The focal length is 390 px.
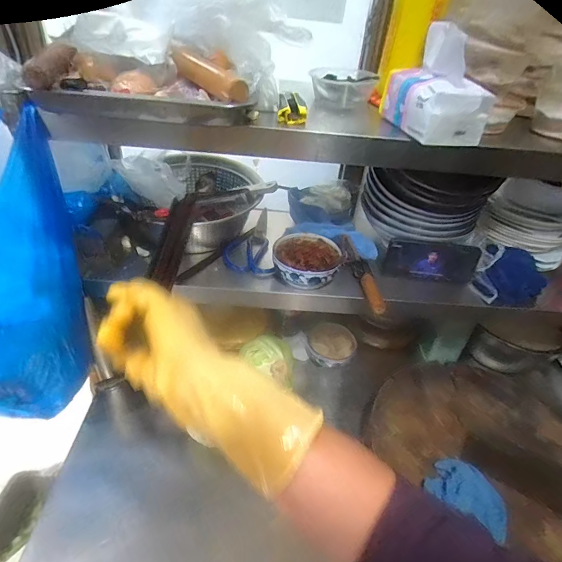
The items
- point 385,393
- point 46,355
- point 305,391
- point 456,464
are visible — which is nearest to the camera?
point 46,355

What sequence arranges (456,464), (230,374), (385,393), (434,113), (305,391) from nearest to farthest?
(230,374) → (434,113) → (456,464) → (385,393) → (305,391)

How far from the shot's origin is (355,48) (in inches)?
28.19

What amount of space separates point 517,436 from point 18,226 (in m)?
0.92

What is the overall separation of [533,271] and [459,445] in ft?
1.16

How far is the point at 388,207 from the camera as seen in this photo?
0.69 metres

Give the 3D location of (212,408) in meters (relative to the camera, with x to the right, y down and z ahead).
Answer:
(-0.062, 0.116, 0.352)

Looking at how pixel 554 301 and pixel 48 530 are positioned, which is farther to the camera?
pixel 554 301

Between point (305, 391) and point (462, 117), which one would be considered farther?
point (305, 391)

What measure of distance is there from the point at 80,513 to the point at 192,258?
466mm

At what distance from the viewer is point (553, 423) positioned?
79.9cm

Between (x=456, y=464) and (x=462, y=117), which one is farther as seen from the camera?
(x=456, y=464)

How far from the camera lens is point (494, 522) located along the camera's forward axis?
0.62m

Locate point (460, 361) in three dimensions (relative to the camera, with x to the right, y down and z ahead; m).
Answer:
(0.415, 0.185, 0.896)

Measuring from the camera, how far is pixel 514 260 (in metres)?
0.70

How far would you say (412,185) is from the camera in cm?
61.6

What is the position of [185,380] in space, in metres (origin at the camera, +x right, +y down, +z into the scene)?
(-0.088, 0.092, 0.358)

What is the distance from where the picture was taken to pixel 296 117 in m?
0.51

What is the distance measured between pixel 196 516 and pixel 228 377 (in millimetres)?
441

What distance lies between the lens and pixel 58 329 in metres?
0.58

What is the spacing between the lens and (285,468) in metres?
0.35

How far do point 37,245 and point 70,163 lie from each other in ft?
0.50

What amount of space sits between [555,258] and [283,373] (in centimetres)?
56.2
